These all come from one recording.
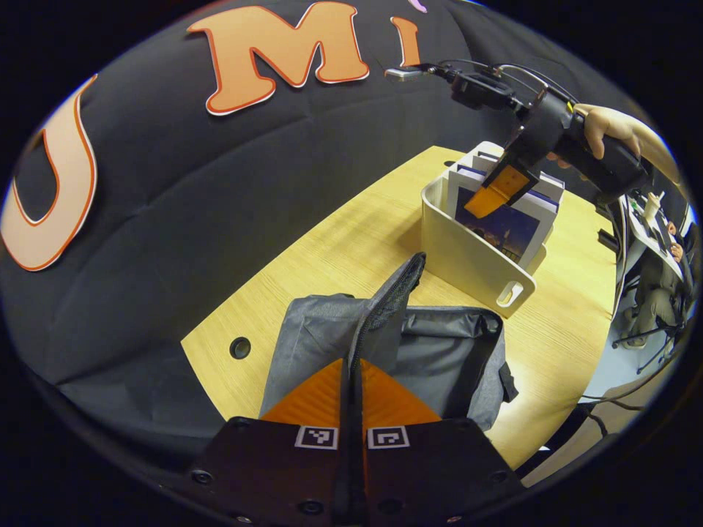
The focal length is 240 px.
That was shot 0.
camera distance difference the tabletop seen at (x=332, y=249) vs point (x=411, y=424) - 48.7 cm
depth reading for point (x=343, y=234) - 57.6 cm
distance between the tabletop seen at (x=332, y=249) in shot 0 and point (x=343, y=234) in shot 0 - 5.7 cm
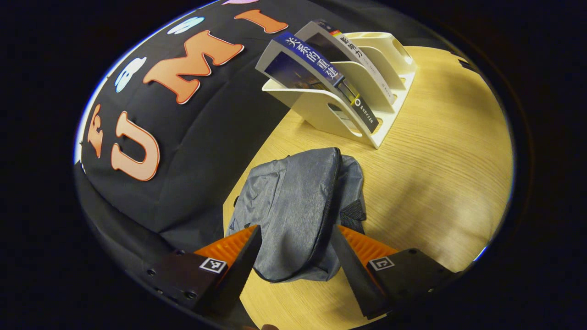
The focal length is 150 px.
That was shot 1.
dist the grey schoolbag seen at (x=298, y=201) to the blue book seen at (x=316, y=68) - 21.6 cm
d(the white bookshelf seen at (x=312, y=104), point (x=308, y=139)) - 18.3 cm
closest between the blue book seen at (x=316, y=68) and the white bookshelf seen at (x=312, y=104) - the blue book
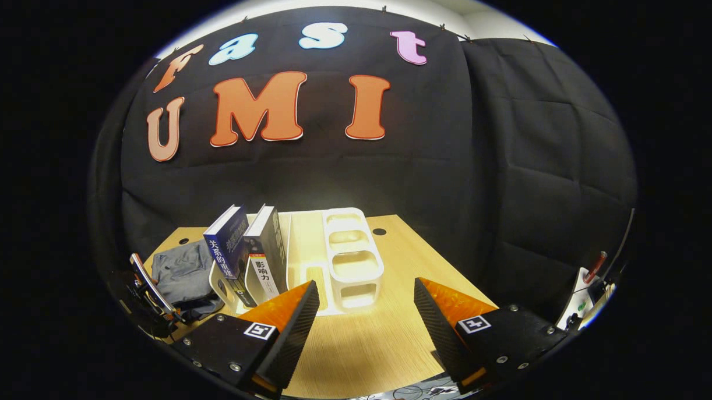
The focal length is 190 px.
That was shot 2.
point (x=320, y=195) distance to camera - 72.5 cm
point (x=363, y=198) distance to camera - 78.3 cm
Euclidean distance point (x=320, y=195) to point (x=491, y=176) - 73.9 cm
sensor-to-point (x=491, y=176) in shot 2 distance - 65.4 cm
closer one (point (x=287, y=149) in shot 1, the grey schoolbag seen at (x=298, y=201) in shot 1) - the grey schoolbag seen at (x=298, y=201) in shot 1
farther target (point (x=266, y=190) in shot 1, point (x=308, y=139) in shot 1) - point (x=308, y=139) in shot 1
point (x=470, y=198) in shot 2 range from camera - 79.5 cm
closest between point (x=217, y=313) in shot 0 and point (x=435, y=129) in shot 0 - point (x=217, y=313) in shot 0
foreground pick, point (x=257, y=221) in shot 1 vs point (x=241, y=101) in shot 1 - point (x=257, y=221) in shot 1
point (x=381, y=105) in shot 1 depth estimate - 20.9 cm
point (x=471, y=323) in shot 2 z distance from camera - 5.8 cm
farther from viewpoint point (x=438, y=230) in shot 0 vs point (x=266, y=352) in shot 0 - point (x=266, y=352) in shot 0
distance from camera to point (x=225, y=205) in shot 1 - 65.0 cm
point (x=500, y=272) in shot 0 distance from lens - 30.9 cm
